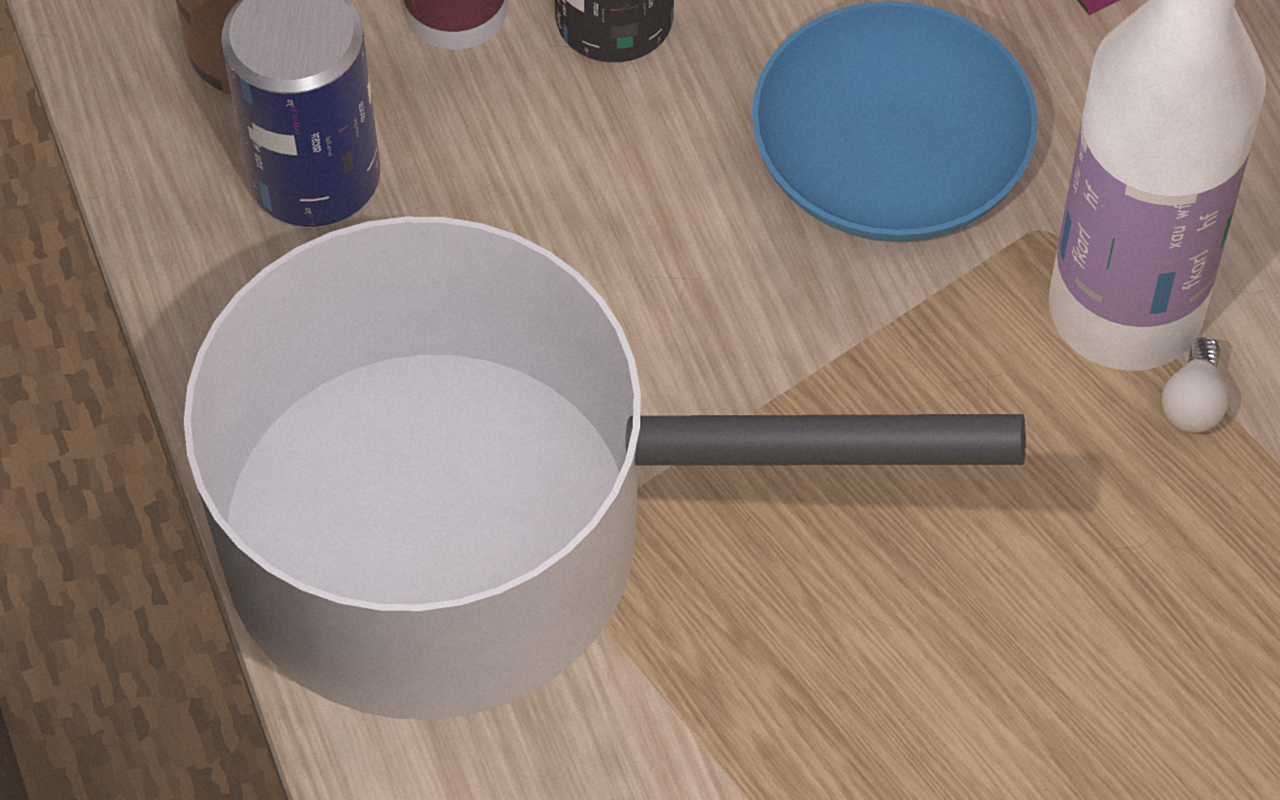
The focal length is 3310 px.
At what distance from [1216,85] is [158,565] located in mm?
1272

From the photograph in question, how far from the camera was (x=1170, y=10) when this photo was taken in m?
1.389

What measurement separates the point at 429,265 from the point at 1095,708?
365 millimetres

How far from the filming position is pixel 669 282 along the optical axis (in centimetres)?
161.5

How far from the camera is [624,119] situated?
1.664 metres

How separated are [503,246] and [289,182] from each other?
148mm

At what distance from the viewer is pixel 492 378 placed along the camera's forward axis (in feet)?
5.193

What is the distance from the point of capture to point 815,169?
1.643 m

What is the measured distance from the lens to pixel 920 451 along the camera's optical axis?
55.66 inches

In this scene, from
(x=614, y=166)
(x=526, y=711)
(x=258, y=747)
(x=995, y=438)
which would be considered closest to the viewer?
(x=995, y=438)

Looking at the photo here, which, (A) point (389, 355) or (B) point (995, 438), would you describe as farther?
(A) point (389, 355)

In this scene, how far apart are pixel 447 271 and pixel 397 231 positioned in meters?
0.039

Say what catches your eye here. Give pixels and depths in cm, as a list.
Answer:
- bulb (1197, 390): 154.7 cm
- pot (458, 461): 156.0 cm

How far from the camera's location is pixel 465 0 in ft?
5.423

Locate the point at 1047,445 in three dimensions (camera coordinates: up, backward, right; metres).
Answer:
(-0.022, -1.567, 0.193)

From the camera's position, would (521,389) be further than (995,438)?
Yes

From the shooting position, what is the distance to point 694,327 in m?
1.602

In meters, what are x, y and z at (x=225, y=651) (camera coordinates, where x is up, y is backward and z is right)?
(-0.187, -2.460, -0.308)
